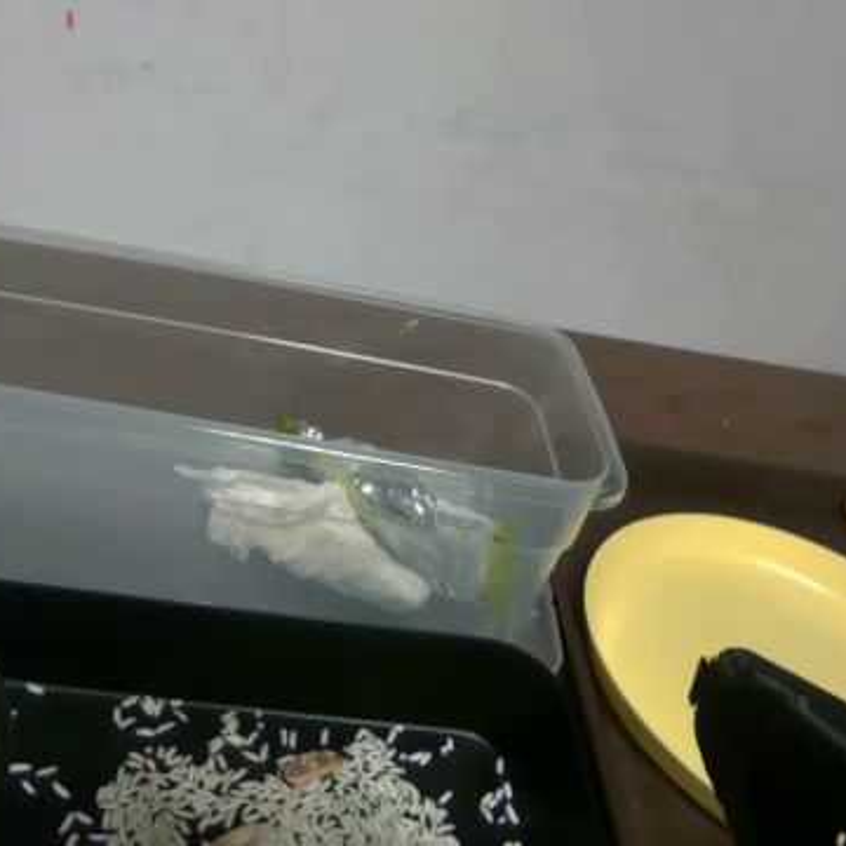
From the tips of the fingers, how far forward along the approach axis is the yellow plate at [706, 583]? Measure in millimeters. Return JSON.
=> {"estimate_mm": 226}
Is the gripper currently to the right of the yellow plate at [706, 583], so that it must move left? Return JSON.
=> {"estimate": false}
